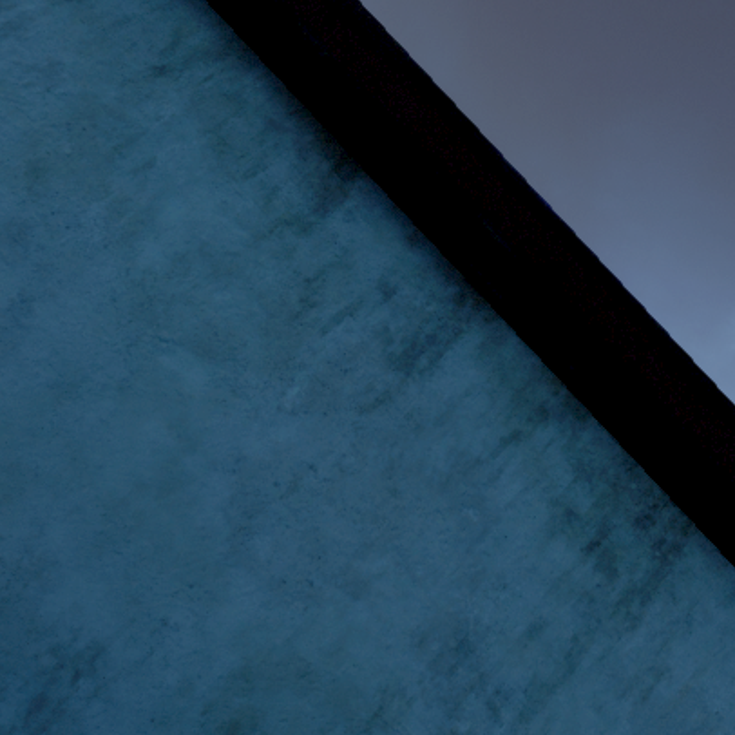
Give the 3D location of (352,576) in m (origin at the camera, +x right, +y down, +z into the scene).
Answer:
(-0.03, 0.48, 1.28)

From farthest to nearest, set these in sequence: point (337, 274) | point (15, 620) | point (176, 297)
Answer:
1. point (337, 274)
2. point (176, 297)
3. point (15, 620)

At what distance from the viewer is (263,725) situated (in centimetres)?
116

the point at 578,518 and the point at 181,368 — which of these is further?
the point at 578,518

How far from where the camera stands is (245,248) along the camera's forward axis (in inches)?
56.6

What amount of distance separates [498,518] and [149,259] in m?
1.03

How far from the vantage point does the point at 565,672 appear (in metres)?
1.31

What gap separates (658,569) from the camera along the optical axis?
142 centimetres

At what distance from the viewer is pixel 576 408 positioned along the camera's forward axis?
1497mm

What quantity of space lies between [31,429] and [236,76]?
39.3 inches

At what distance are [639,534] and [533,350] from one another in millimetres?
541

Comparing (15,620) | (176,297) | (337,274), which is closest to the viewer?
(15,620)

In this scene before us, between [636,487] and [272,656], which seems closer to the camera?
[272,656]

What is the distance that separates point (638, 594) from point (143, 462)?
123 cm

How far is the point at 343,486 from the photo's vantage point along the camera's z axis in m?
1.33

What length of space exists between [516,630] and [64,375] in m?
1.19

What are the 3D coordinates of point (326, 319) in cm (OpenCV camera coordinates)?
(-10, -11, 143)

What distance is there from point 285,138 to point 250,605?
3.74ft

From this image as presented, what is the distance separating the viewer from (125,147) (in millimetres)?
1449

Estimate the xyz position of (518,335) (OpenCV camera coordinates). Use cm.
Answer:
(39, -7, 152)

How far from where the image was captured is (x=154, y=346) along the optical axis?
1.33 m

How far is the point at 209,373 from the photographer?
134 centimetres
